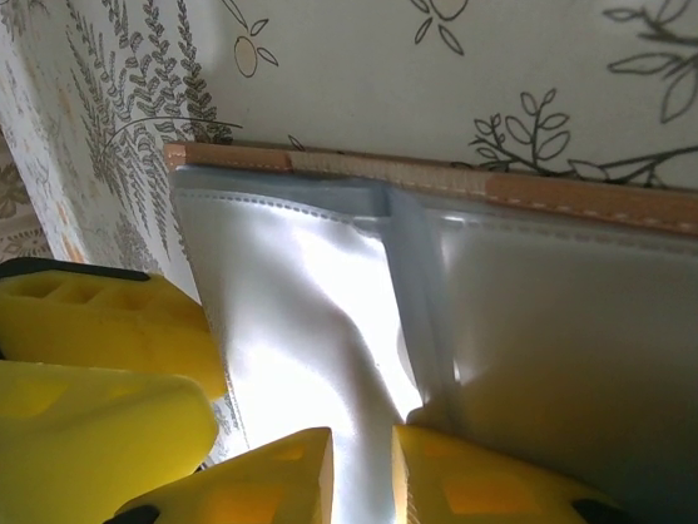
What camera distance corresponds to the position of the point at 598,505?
6.0cm

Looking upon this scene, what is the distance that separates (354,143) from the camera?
0.08 m

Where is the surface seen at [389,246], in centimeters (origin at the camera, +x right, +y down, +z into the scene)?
(0.7, -0.3, 7.9)

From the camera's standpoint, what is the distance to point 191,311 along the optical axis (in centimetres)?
12.5

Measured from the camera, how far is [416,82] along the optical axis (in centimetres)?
6.8

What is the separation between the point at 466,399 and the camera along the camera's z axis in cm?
8.0

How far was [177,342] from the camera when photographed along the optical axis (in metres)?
0.12

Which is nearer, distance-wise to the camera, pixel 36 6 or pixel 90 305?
pixel 90 305

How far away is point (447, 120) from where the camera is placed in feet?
0.22

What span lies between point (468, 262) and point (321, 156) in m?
0.04

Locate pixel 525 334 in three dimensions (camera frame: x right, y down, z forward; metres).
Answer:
(0.024, 0.010, 0.066)

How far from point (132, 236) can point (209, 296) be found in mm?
119

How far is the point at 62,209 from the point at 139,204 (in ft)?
0.70

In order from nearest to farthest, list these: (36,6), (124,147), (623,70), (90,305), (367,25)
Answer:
(623,70), (367,25), (90,305), (124,147), (36,6)

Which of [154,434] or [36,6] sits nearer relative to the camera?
[154,434]

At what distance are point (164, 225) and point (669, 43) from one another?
0.17 metres

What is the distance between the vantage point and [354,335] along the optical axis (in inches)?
3.73

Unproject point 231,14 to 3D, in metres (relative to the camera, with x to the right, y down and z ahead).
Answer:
(-0.023, -0.049, 0.097)

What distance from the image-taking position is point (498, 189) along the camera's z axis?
0.205 ft

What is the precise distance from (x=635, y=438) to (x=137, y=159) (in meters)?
0.17

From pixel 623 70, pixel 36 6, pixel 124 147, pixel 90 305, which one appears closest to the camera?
pixel 623 70

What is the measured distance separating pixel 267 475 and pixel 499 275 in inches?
1.73
